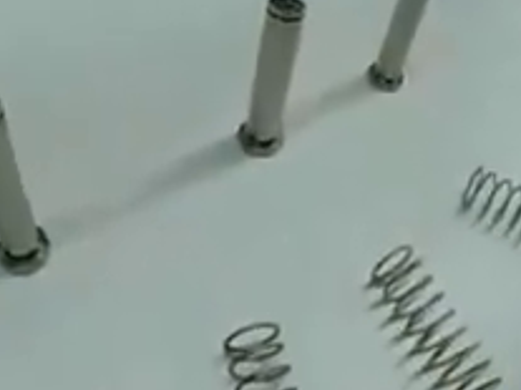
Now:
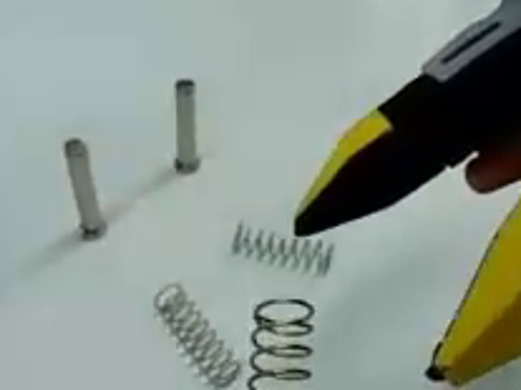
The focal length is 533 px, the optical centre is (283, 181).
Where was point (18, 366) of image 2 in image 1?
[136, 343]
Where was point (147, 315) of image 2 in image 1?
[348, 285]
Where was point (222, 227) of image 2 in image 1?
[439, 171]
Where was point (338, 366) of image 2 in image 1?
out of view
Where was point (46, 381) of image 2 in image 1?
[184, 375]
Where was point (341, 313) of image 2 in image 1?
out of view
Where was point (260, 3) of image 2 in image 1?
out of view
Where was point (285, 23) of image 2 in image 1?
out of view
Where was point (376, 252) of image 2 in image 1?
out of view
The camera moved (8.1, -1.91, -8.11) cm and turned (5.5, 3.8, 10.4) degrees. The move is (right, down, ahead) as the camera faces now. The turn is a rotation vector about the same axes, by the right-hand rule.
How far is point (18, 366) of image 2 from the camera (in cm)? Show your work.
In image 1: (136, 343)
Lens distortion: too large to triangulate
Depth ≈ 21.2 cm
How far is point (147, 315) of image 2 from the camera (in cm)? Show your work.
In image 1: (348, 285)
Lens distortion: too large to triangulate
Depth ≈ 24.2 cm
